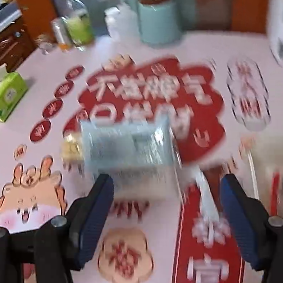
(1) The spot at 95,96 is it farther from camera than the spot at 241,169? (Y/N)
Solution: Y.
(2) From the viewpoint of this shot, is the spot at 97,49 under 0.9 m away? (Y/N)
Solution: Y.
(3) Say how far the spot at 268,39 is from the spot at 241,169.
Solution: About 0.41 m.
